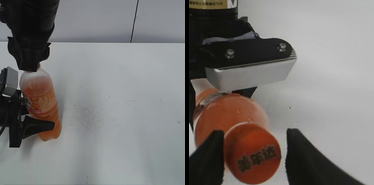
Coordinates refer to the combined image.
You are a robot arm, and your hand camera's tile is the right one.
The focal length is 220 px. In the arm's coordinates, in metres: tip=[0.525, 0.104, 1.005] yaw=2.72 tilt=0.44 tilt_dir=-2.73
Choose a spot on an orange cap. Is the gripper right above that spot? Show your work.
Orange cap: at (254, 158)
Going straight down, the gripper lands at: (256, 147)
Gap right in the image ≈ -0.004 m
Gap up in the image ≈ -0.004 m
Image right, in the arm's axes = (cos(yaw), sin(yaw)) = (cos(2.72), sin(2.72)) = (-0.912, 0.409)
Image up, in the arm's axes = (-sin(yaw), cos(yaw)) = (-0.409, -0.912)
Move = gap right * image right + gap up * image up = -0.004 * (-0.912, 0.409) + (-0.004) * (-0.409, -0.912) = (0.005, 0.002) m
Target = tip + move = (0.525, 0.104) + (0.005, 0.002) = (0.530, 0.106) m
Distance to move = sqrt(0.005^2 + 0.002^2) = 0.005 m
Lined up (within 0.02 m)? 0.005 < 0.02, so yes
